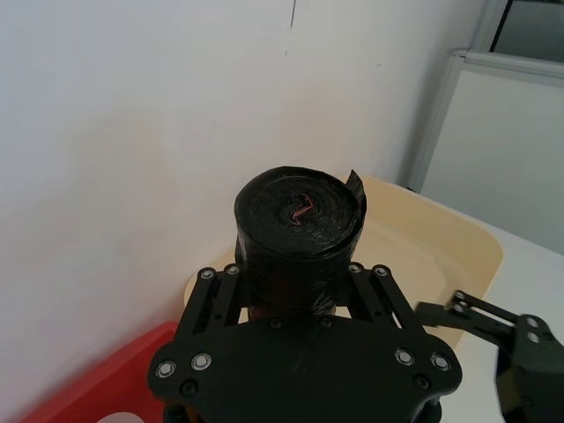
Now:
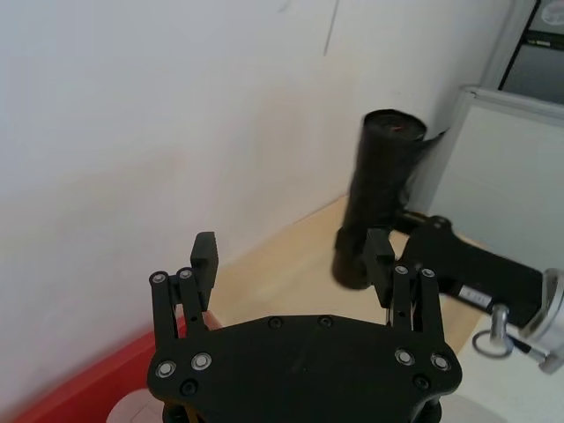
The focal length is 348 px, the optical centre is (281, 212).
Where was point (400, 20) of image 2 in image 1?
out of view
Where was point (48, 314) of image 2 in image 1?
out of view
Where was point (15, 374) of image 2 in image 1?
out of view
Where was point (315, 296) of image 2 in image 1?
hidden
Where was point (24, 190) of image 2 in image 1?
out of view
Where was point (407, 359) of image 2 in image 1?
on the gripper
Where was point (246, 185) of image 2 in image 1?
[215, 181]
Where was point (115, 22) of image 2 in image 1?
out of view
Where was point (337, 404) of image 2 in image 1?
on the gripper
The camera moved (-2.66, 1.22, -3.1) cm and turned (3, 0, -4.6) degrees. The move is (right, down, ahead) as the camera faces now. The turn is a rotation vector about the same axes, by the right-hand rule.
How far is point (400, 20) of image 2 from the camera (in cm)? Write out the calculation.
Match in image 1: out of view, so can't triangulate
Depth ~ 49.0 cm
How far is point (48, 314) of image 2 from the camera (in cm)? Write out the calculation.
Match in image 1: out of view, so can't triangulate
Depth ~ 26.3 cm
